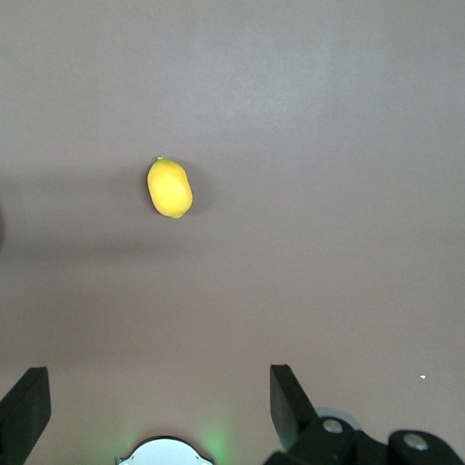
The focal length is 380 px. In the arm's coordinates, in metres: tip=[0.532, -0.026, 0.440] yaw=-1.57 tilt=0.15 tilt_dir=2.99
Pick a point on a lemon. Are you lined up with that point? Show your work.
Lemon: at (169, 186)
Going straight down, the gripper lands at: (180, 204)
Gap right in the image ≈ -0.016 m
Gap up in the image ≈ 0.026 m
Image right, in the arm's axes = (cos(yaw), sin(yaw)) = (cos(-1.57), sin(-1.57)) = (0.001, -1.000)
Image up, in the arm's axes = (-sin(yaw), cos(yaw)) = (1.000, 0.001)
Move = gap right · image right + gap up · image up = -0.016 · (0.001, -1.000) + 0.026 · (1.000, 0.001) = (0.026, 0.016) m
Goal = tip + move = (0.532, -0.026) + (0.026, 0.016) = (0.558, -0.010) m
Distance to move = √(0.026² + 0.016²) = 0.031 m
Lined up (within 0.02 m)? 0.031 ≥ 0.02, so no
